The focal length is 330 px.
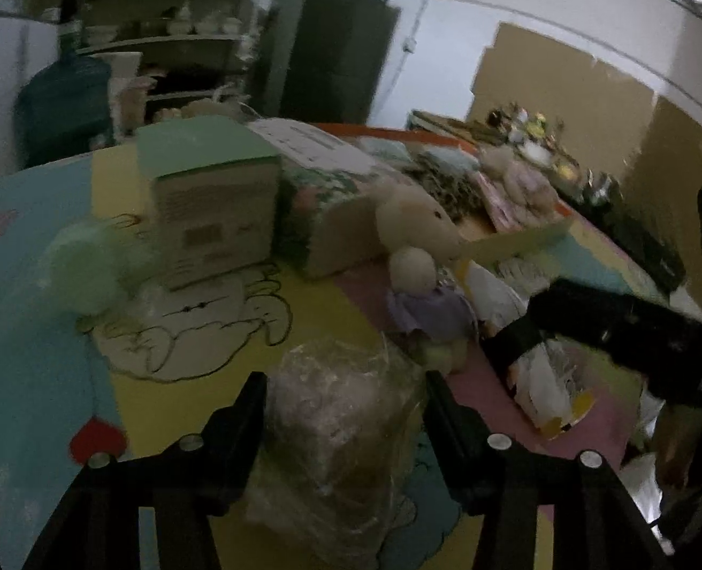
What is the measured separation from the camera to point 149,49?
1.231 meters

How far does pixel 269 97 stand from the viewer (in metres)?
1.722

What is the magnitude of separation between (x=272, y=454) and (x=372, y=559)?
5.3 centimetres

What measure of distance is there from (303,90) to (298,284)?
74.76 inches

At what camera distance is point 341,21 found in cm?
143.7

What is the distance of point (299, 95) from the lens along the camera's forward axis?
1.692 metres

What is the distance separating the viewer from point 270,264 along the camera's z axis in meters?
0.187

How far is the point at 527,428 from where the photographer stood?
0.471 feet

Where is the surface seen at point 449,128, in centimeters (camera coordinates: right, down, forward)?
(37.7, -60.3, 111.8)

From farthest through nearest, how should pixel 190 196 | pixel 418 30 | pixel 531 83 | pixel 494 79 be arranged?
pixel 418 30 > pixel 494 79 > pixel 531 83 > pixel 190 196

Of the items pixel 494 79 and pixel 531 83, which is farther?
pixel 494 79

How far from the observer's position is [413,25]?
158.7cm

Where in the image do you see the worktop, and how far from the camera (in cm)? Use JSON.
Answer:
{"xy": [190, 395], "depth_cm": 11.8}

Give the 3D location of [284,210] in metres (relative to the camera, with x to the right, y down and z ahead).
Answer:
(-0.036, -0.040, 0.174)

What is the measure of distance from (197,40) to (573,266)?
212.3 cm

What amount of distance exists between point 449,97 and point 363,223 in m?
1.883

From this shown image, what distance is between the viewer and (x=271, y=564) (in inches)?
3.08

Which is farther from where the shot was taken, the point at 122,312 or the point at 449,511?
the point at 122,312
